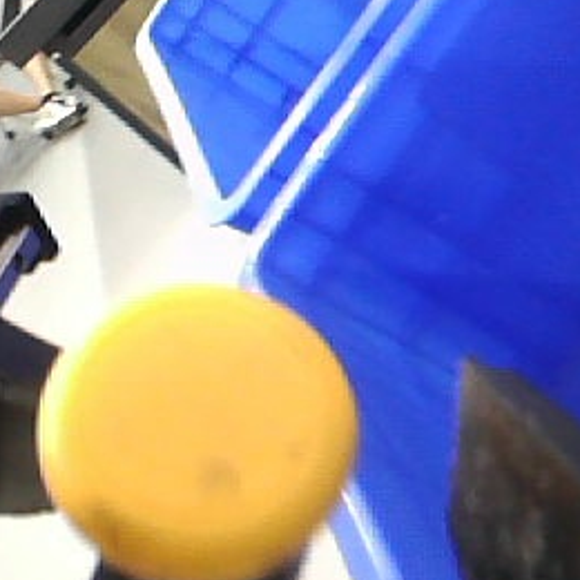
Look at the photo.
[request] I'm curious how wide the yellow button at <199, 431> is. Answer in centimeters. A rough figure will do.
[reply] That'd be about 4 centimeters.
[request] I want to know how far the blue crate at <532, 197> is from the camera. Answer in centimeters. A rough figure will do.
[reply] Around 49 centimeters.
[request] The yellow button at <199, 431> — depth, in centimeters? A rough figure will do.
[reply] 13 centimeters.
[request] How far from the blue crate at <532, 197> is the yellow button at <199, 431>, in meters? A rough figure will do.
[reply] 0.39 meters or so.
